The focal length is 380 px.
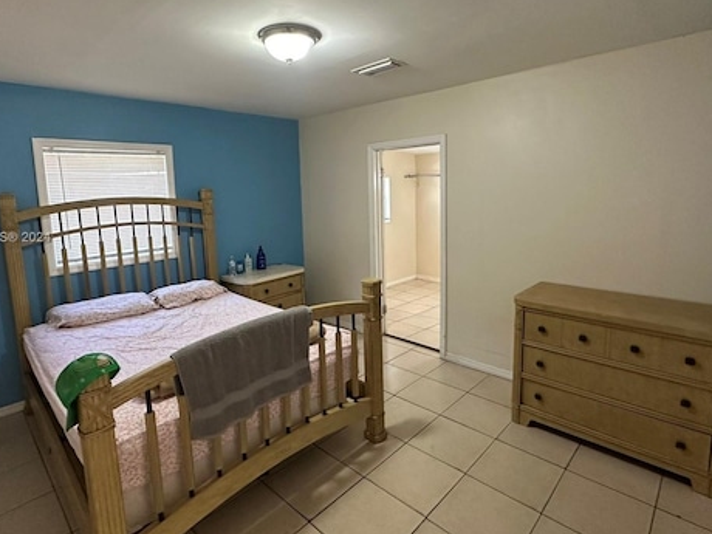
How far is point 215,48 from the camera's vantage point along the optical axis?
203 cm

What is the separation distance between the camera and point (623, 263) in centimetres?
247

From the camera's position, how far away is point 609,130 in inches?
94.1

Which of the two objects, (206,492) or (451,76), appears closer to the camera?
(206,492)

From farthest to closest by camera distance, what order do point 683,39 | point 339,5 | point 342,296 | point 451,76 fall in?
point 342,296, point 451,76, point 683,39, point 339,5

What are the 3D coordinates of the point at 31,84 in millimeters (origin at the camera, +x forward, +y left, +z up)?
(2569, 2286, 1294)

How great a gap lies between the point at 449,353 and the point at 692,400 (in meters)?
1.73

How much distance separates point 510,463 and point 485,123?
2287 millimetres

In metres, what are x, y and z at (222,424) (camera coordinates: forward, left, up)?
(1.69, 0.57, -0.66)

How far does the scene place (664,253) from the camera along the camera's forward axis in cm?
232

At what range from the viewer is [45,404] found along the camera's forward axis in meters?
2.28

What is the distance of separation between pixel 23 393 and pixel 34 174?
159 cm

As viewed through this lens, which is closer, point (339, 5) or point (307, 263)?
point (339, 5)

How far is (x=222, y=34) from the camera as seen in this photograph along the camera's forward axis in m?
1.85

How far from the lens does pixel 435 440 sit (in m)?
2.47

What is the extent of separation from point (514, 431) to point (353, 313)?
1.31 meters

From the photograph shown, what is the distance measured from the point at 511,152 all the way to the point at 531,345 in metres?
1.38

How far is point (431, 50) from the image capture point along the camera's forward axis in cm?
216

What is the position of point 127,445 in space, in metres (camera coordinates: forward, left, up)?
(1.48, 0.86, -0.66)

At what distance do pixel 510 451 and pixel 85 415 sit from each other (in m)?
2.16

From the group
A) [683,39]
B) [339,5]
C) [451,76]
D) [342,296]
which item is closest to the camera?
[339,5]

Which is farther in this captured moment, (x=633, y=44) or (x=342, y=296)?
(x=342, y=296)

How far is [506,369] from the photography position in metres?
3.17
